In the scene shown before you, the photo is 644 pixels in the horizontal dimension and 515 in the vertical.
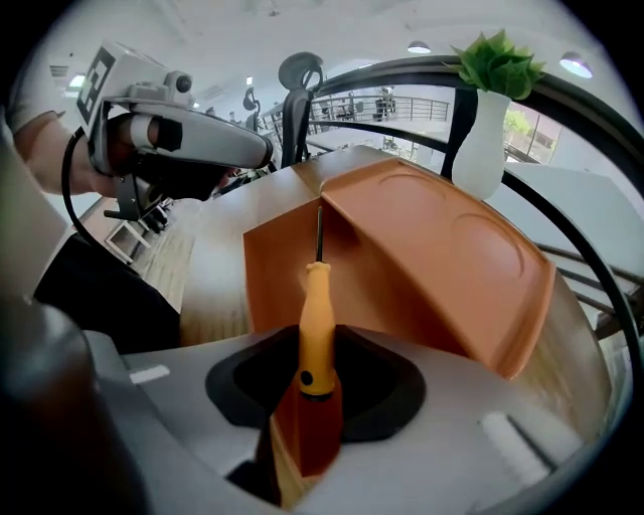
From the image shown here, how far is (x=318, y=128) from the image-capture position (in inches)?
155.37

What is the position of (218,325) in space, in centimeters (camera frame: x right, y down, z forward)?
(-13.5, 9.8, 17.6)

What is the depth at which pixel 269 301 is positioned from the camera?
6.98 inches

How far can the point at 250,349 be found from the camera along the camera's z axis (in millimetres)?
62

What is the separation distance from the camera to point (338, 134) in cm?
391.3

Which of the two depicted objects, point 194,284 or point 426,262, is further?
point 194,284

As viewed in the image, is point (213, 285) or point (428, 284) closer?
point (428, 284)

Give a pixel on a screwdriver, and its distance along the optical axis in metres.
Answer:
(314, 322), 0.095 metres

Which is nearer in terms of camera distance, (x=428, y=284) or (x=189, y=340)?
(x=428, y=284)

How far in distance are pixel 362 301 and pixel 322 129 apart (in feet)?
18.073

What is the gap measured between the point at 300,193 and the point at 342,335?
321 millimetres

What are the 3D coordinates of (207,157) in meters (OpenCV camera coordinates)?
(-0.069, -0.061, 0.074)

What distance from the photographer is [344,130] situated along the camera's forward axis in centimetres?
398.0

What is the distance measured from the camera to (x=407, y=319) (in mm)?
141

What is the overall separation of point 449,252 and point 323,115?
5.682m

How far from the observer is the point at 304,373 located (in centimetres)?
8.2

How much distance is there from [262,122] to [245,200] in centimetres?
436.5

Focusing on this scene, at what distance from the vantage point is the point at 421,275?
0.105 m

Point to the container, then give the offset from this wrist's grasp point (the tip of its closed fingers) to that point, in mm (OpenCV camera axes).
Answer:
(433, 250), offset (106, -55, 6)
